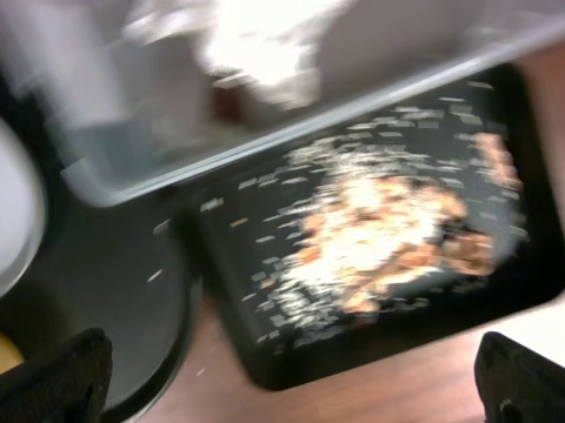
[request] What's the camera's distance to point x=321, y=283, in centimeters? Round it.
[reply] about 33 cm
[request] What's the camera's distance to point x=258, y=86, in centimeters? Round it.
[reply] about 23 cm
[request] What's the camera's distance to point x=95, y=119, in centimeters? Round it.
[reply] about 24 cm
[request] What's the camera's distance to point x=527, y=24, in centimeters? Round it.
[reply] about 27 cm
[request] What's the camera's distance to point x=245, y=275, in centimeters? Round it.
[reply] about 34 cm
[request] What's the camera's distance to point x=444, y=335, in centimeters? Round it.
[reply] about 31 cm
